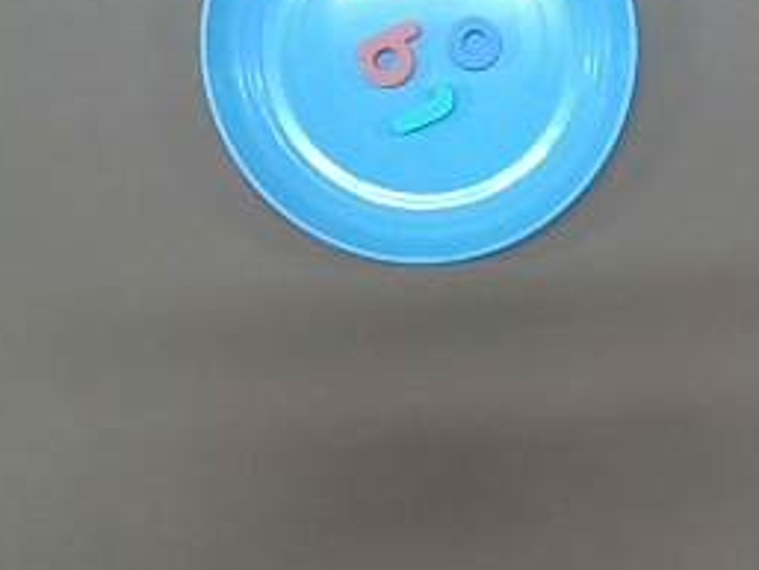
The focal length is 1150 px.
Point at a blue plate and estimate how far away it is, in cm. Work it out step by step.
Position in the image: (293, 119)
Opposite edges: (202, 45), (636, 45)
Apparent span = 636 - 202 = 434 px
Real span: about 19.7 cm
Distance from the camera = focal length * real span / apparent span = 1150 * 19.7 / 434 = 52.2 cm
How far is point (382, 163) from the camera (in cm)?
54.1
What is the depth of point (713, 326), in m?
0.560
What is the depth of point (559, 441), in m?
0.567
